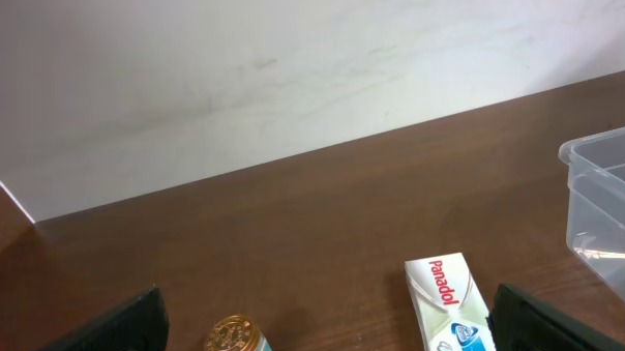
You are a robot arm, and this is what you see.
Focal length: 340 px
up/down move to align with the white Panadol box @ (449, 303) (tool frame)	0.12m down
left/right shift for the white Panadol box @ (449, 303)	0.09m right
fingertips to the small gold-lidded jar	0.06m left / 0.13m down / 0.09m forward
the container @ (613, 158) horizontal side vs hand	right
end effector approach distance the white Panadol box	0.12m
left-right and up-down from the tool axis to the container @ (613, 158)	0.23m right / 0.03m down
